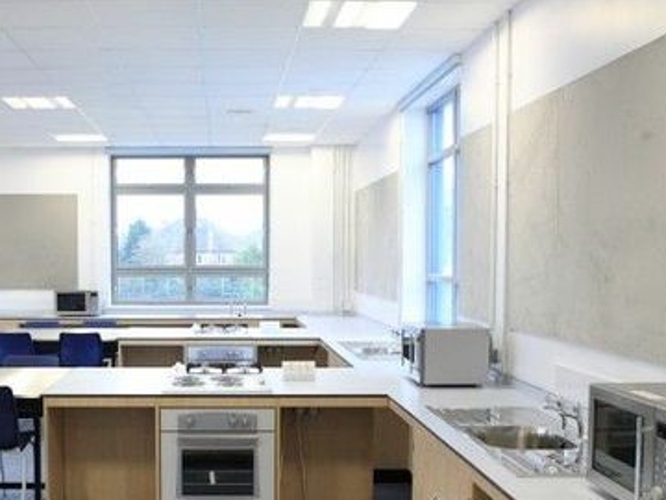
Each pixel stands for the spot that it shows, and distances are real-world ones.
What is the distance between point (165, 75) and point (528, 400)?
3.76 meters

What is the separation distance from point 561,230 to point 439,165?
3.39m

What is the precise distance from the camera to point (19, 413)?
4.25 metres

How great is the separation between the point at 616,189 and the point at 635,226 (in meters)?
0.22

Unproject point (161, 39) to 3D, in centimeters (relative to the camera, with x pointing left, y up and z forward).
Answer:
(113, 138, 527)

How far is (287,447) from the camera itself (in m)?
4.71

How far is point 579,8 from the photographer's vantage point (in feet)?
13.1

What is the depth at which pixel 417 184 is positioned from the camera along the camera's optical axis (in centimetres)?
759

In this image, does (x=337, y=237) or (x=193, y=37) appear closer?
(x=193, y=37)

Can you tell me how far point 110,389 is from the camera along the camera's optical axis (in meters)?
4.23

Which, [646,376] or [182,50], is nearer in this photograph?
[646,376]

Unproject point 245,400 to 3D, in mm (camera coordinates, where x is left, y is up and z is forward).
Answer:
(470, -803, 4214)

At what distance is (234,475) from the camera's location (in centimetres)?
422

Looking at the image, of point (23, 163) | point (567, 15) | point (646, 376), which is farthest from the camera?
point (23, 163)

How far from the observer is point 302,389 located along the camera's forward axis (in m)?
4.36

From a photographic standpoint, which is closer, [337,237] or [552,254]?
[552,254]

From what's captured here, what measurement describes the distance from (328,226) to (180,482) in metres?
6.53

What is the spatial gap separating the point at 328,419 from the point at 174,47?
8.87 ft

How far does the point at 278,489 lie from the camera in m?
4.38

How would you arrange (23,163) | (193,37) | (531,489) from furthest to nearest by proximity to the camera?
(23,163)
(193,37)
(531,489)

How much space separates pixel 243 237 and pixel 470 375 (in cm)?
637

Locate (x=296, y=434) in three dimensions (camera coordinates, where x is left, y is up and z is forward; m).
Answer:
(0.22, -1.09, 4.71)

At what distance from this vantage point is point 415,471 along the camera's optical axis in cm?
387
